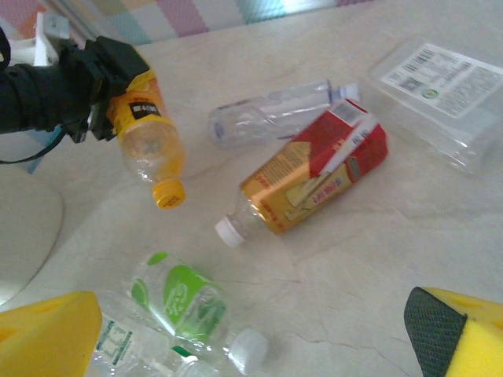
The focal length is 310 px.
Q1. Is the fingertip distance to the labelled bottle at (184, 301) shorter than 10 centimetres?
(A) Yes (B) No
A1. (B) No

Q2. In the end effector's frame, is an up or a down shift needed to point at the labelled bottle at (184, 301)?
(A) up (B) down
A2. (B) down

